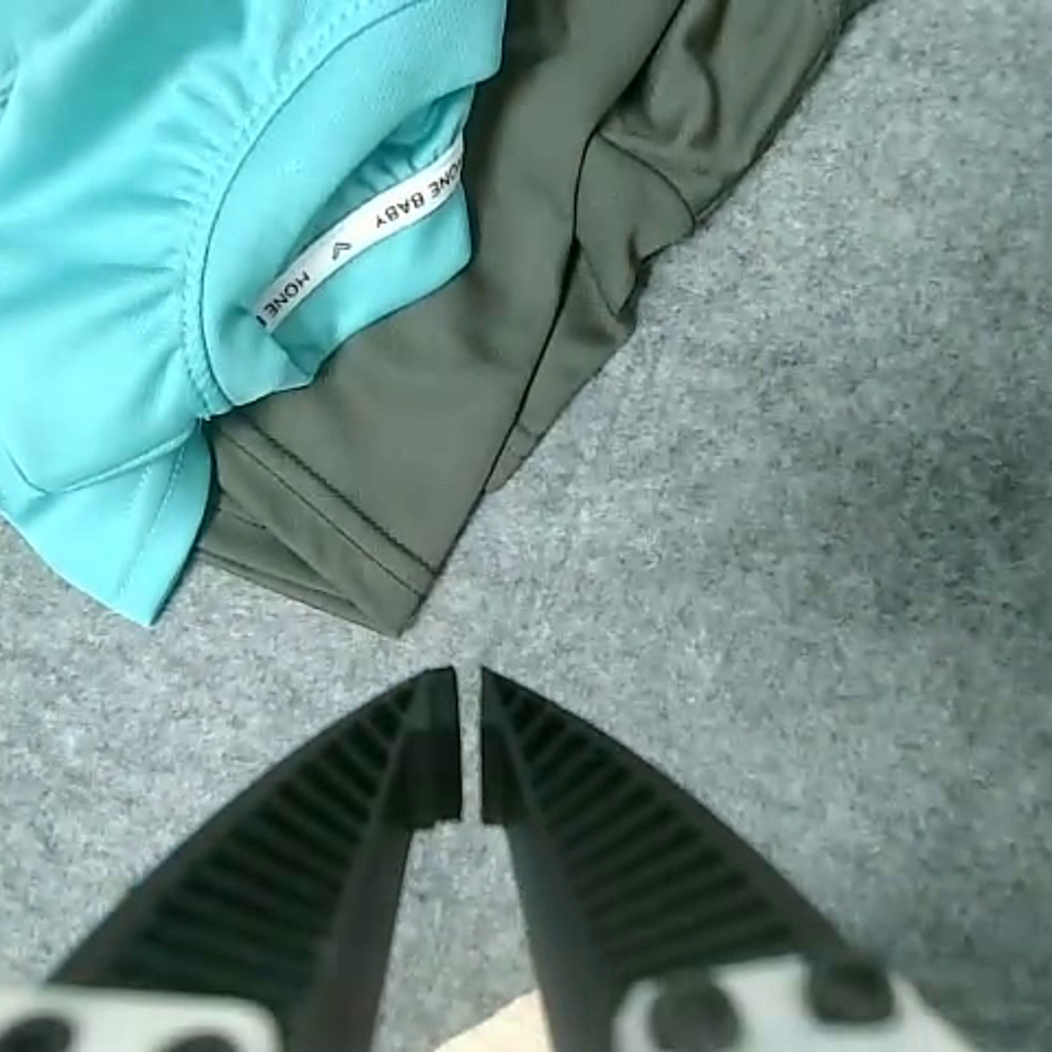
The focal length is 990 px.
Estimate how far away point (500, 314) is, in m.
0.24
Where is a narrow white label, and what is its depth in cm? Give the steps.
Pixel: (424, 191)
Endpoints: (254, 314), (462, 160)
Size in pixels = sqrt((462 - 254)**2 + (314 - 160)**2) = 259 px
Physical size ~ 6.0 cm
Depth = focal length * physical size / size in pixels = 990 * 6.0 / 259 = 22.9 cm
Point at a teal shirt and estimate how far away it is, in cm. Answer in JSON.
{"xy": [147, 169], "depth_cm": 21.1}
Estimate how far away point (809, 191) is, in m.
0.24
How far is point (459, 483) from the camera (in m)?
0.24
